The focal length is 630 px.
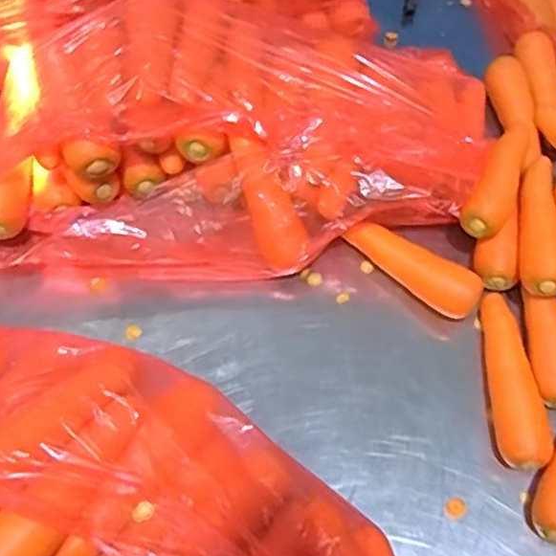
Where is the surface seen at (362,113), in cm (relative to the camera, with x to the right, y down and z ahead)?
(9.2, -17.9, 67.5)

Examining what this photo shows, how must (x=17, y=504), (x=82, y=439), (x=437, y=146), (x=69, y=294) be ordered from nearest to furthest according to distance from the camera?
(x=17, y=504) < (x=82, y=439) < (x=437, y=146) < (x=69, y=294)

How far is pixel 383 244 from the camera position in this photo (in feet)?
2.281

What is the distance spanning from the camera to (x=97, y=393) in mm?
530

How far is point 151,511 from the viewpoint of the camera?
0.480m

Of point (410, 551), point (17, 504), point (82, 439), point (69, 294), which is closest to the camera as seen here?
point (17, 504)

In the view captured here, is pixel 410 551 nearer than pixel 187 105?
Yes

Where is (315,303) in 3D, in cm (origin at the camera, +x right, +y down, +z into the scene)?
(4.2, 2.9, 69.3)

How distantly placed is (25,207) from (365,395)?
1.384 ft

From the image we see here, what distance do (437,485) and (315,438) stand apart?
0.411ft

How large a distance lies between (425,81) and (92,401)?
544mm

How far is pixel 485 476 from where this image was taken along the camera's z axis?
23.26 inches

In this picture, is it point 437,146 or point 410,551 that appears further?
point 437,146

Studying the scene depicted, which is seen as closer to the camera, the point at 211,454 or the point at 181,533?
the point at 181,533

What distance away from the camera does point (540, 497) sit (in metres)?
0.540

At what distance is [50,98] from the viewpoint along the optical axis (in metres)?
0.681

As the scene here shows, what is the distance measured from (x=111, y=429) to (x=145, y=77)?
0.349 metres

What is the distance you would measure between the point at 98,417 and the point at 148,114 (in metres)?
0.307

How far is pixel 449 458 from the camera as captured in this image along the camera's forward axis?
598mm

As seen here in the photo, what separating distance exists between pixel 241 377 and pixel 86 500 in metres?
0.213

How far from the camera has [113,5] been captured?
0.738 metres

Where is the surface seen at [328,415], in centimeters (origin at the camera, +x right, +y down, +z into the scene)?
(5.1, 13.9, 62.6)

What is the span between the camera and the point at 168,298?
731mm
